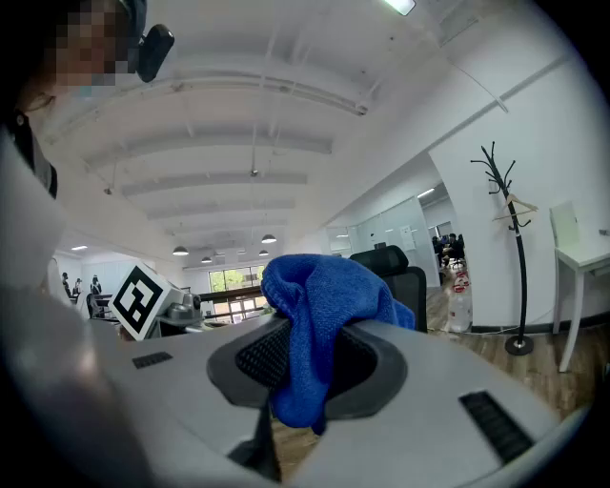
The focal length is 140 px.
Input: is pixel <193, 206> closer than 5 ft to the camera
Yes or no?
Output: no
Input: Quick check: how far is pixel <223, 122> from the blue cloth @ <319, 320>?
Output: 10.5 ft
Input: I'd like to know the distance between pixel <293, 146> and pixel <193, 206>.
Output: 12.5 ft
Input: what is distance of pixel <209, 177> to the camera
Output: 10.4 ft
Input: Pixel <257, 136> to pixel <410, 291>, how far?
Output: 10.9 ft
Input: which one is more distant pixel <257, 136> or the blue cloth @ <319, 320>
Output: pixel <257, 136>
